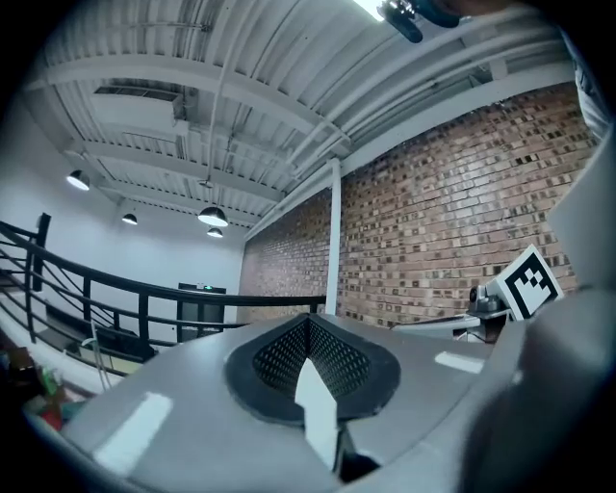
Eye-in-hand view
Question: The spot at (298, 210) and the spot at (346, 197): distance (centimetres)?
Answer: 110.0 centimetres

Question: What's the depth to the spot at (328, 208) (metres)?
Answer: 1.817 metres

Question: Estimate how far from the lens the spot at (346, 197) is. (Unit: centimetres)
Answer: 158.0 centimetres

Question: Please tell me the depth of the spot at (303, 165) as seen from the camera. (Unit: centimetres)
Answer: 182.2 centimetres

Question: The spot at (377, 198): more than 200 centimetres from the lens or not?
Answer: No

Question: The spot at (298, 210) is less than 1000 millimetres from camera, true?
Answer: No

